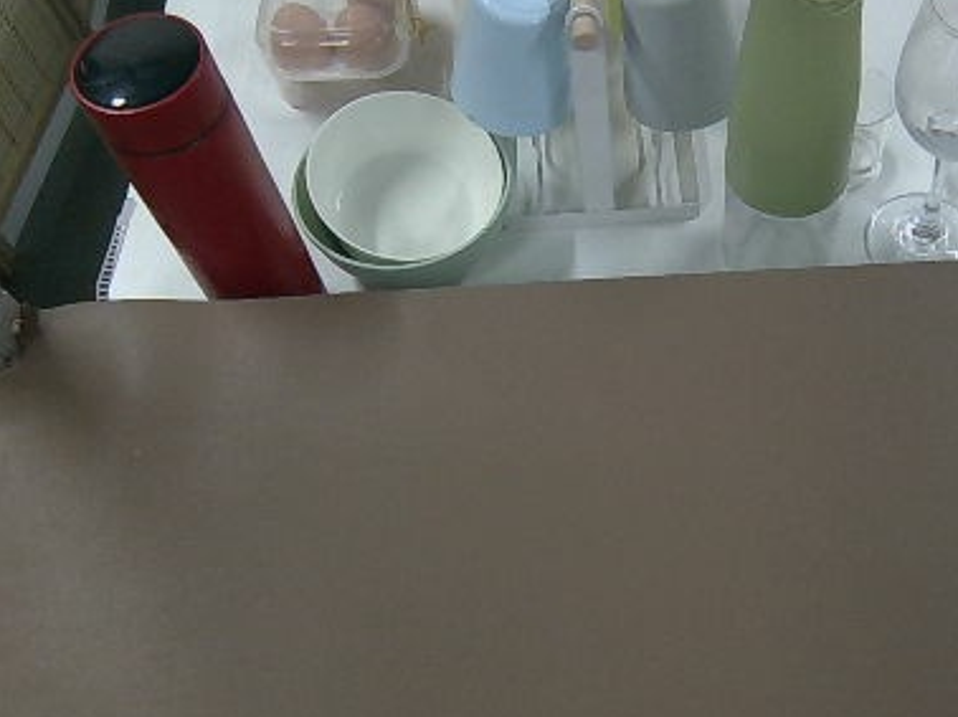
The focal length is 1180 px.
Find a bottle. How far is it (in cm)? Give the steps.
Pixel: (145, 77)
Opposite edges: (114, 21), (260, 294)
Size in the image = sqrt((260 - 114)^2 + (294 - 21)^2) = 310 px
Real size: about 15.6 cm
Depth = focal length * real size / size in the image = 1180 * 15.6 / 310 = 59.4 cm
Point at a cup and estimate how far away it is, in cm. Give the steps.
Pixel: (510, 59)
Opposite edges: (457, 44), (566, 44)
Size in the image = 566 - 457 = 109 px
Real size: about 6.4 cm
Depth = focal length * real size / size in the image = 1180 * 6.4 / 109 = 69.3 cm
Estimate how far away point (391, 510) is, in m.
0.567
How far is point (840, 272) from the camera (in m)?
0.623
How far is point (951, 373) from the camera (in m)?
0.592
